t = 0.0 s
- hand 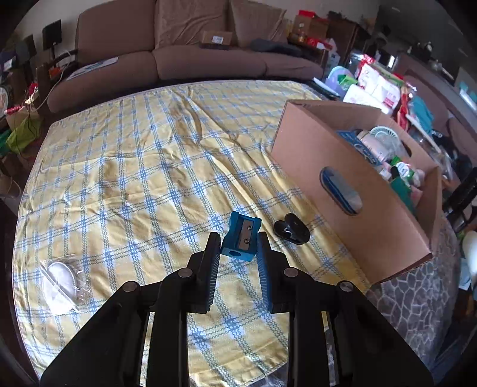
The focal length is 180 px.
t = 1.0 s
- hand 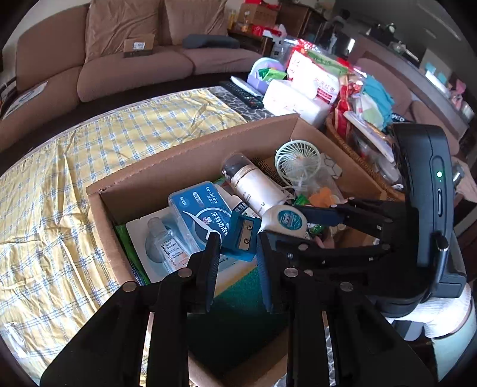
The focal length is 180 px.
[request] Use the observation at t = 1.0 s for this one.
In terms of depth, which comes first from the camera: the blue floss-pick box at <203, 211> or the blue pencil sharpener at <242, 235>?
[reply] blue pencil sharpener
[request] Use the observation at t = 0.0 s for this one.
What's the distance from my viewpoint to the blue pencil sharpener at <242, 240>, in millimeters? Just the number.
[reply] 124
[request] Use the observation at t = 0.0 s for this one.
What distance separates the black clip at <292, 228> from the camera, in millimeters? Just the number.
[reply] 172
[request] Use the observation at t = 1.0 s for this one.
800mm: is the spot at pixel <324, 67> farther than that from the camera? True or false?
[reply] false
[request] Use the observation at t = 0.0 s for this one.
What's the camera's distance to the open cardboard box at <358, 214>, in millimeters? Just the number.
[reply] 161
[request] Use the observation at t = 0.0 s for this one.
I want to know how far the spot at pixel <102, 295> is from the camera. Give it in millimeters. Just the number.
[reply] 115
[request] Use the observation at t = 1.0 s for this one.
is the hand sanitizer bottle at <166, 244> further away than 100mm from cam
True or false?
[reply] true
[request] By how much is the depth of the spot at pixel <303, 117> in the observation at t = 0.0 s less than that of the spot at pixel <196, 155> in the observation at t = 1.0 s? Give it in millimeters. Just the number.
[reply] 29
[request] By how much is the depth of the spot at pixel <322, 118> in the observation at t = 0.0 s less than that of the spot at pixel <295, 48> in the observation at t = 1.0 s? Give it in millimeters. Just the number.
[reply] 233
